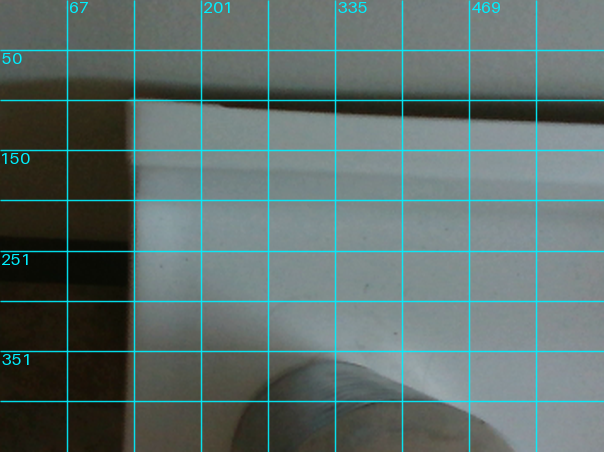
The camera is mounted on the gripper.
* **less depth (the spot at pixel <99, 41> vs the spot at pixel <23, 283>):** the spot at pixel <99, 41>
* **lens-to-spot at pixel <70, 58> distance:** 26.8 centimetres
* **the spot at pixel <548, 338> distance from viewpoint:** 34.9 centimetres
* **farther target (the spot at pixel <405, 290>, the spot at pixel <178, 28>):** the spot at pixel <405, 290>
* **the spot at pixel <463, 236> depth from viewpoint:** 34.8 centimetres
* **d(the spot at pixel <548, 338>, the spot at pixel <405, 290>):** 5.0 centimetres
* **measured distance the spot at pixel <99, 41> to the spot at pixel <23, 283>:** 92.9 centimetres
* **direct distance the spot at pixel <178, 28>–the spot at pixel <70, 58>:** 4.1 centimetres
